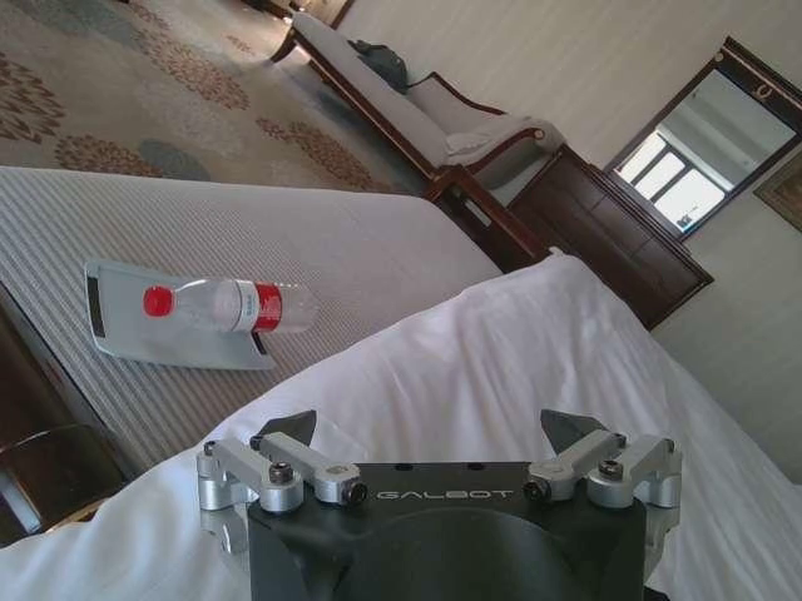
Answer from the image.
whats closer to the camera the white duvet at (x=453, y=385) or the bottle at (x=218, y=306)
I'd say the white duvet.

